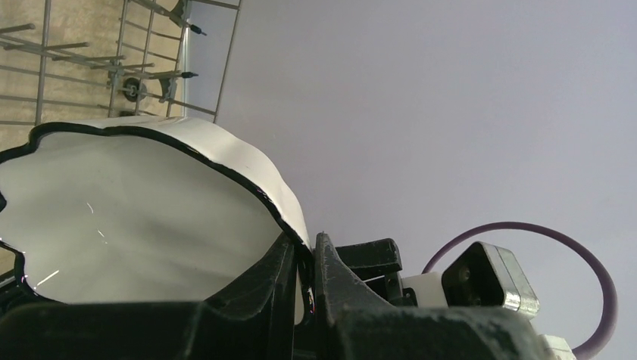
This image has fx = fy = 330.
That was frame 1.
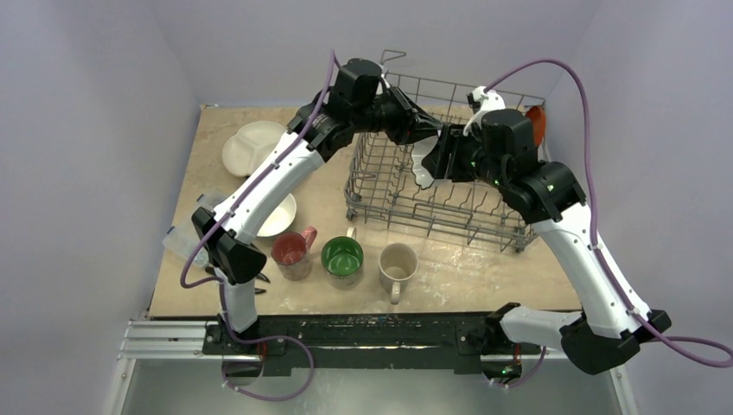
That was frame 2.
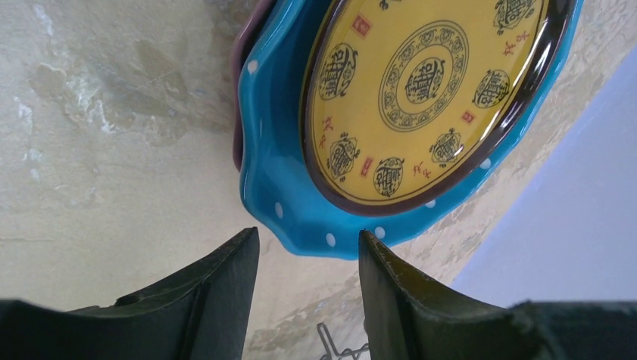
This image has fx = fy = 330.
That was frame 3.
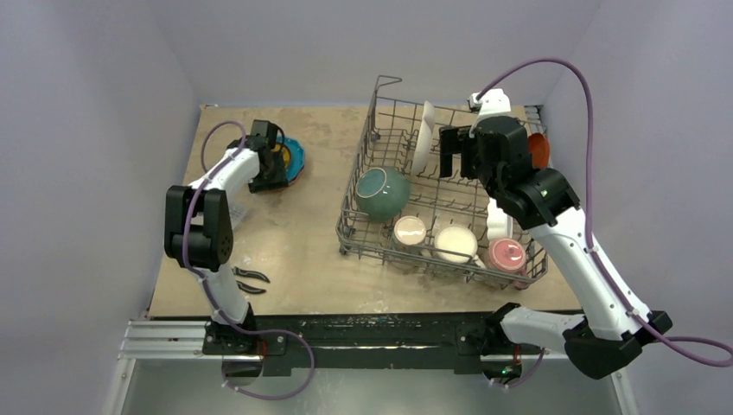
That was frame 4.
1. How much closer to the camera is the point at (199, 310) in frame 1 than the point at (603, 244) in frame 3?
294mm
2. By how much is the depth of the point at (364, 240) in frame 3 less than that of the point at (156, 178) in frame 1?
48mm
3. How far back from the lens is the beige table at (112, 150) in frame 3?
about 148mm
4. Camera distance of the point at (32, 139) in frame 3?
about 132mm
